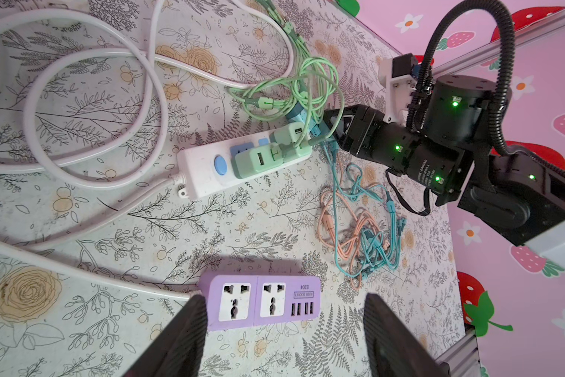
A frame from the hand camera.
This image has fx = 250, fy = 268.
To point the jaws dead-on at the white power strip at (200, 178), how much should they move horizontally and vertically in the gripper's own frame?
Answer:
Left: 9cm, down: 4cm.
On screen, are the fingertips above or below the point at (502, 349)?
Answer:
Above.
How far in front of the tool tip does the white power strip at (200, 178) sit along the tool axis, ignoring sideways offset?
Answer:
About 16cm.
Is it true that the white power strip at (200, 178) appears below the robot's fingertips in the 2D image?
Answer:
No.
